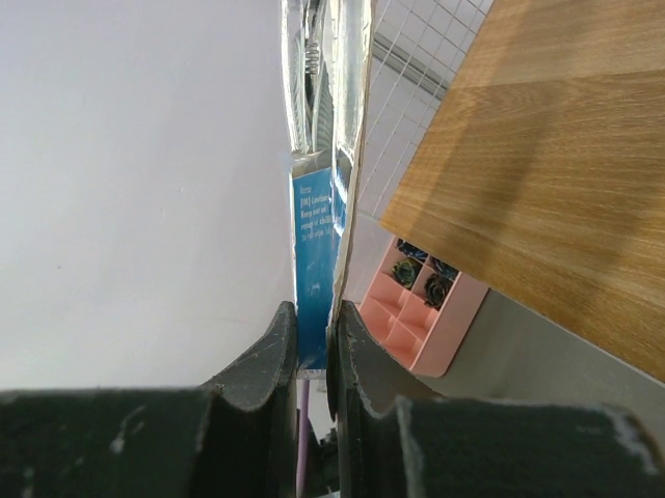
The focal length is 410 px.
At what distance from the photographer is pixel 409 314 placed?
2.504 feet

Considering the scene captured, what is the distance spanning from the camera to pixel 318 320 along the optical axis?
12.8cm

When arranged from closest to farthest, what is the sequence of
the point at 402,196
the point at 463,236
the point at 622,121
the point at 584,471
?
the point at 584,471
the point at 622,121
the point at 463,236
the point at 402,196

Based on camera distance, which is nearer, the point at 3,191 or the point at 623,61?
the point at 623,61

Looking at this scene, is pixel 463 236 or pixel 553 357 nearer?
pixel 463 236

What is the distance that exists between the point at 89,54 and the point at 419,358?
0.698m

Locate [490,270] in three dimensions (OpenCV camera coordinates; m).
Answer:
(0.067, 0.008, 0.172)

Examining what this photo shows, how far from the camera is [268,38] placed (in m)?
0.673

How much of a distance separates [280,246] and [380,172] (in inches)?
9.81

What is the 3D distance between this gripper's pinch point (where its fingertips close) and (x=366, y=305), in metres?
0.740

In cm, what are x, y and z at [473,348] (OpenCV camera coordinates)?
(23.9, 16.2, 68.8)

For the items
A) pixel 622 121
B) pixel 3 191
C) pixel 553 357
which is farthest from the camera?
pixel 3 191

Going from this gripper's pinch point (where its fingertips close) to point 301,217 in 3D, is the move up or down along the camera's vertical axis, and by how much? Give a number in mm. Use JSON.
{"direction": "up", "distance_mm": 30}

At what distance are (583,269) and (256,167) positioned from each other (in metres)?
0.653

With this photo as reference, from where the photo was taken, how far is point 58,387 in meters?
0.731

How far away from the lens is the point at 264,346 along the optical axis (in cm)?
9.8

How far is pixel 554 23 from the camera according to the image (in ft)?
0.615

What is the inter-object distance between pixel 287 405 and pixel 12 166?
28.92 inches

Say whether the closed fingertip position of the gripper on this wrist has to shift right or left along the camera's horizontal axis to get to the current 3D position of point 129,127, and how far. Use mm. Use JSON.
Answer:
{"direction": "left", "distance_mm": 321}

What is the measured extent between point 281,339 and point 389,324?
74.0 centimetres

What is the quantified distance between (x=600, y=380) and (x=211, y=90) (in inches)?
27.68

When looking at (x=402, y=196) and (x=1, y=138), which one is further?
(x=1, y=138)

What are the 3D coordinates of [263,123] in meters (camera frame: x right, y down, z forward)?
(-0.121, -0.225, 0.712)

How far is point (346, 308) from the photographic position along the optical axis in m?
0.131

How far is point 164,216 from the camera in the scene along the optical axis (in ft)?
2.306

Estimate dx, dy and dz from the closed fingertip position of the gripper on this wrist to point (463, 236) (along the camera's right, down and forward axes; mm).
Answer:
(66, -28, 43)

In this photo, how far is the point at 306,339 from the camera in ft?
0.422
